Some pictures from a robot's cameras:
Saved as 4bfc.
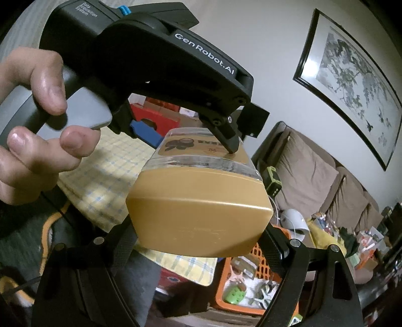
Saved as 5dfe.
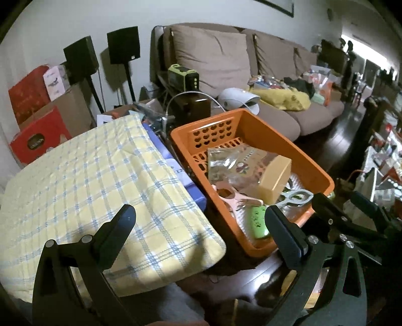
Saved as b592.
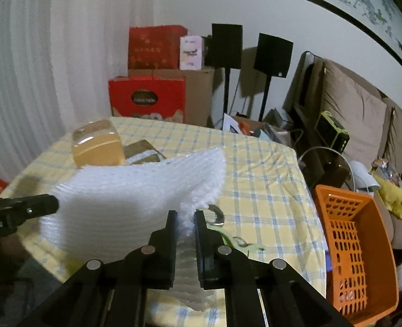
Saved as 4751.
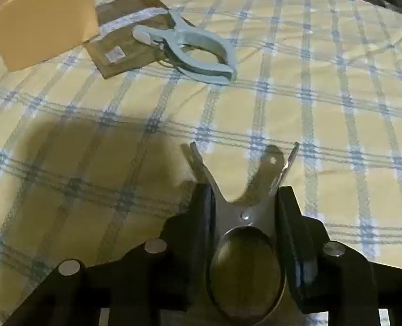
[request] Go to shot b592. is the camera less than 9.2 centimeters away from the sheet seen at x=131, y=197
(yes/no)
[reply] no
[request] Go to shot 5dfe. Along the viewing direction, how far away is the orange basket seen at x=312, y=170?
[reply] 27.5 centimeters.
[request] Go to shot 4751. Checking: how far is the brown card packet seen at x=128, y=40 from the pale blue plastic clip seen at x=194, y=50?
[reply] ~5.3 centimeters
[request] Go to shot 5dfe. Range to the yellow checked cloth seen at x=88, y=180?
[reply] 22.8 centimeters, roughly.
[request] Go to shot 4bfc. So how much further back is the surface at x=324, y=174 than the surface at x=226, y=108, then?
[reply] Roughly 77.6 centimeters.
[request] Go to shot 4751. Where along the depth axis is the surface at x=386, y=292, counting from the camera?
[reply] Its depth is about 6.1 centimeters.
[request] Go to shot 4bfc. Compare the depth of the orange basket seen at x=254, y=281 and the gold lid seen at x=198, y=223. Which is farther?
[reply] That would be the orange basket.
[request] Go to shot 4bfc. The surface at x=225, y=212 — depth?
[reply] It's 7.8 centimeters away.
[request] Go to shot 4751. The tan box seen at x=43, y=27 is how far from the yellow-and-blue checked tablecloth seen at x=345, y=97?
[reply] It's about 22.3 centimeters.
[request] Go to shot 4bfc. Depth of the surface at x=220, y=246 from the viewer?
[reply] 9.3 centimeters.
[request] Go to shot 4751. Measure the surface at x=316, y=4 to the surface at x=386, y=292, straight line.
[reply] approx 28.3 centimeters
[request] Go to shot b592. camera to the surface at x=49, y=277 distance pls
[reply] About 11.8 centimeters from the camera.
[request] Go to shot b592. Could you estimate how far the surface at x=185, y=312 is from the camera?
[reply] 12.7 centimeters or so.
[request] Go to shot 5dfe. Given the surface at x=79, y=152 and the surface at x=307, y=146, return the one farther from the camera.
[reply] The more distant is the surface at x=307, y=146.
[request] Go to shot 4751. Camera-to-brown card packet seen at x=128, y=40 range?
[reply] Roughly 20.0 centimeters from the viewpoint.
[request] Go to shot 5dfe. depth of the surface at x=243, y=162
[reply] It's roughly 29.2 centimeters from the lens.
